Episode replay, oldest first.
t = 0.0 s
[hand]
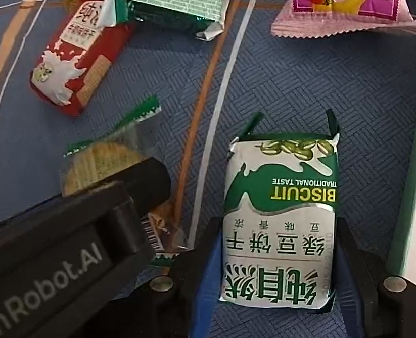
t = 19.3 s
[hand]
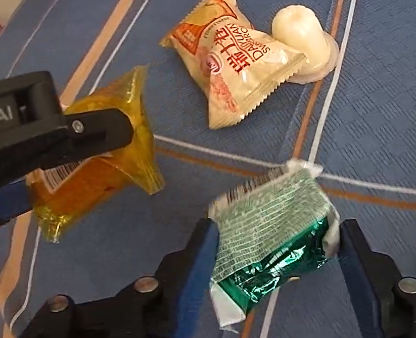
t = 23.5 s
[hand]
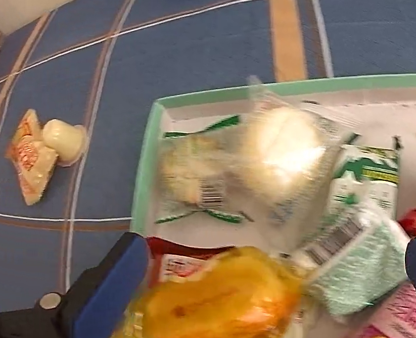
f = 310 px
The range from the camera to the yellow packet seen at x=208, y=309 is 133 mm.
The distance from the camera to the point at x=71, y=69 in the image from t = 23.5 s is 360 mm.
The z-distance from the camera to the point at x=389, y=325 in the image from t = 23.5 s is 128 mm.
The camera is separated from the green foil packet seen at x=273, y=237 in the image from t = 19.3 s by 119 mm.
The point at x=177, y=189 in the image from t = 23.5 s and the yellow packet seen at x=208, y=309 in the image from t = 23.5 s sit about 101 mm from each other.
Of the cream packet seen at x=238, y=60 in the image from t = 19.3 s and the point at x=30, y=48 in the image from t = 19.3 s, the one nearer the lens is the cream packet seen at x=238, y=60 in the image from t = 19.3 s.
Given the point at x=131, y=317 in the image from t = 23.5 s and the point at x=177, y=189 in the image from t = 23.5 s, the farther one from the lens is the point at x=177, y=189 in the image from t = 23.5 s.
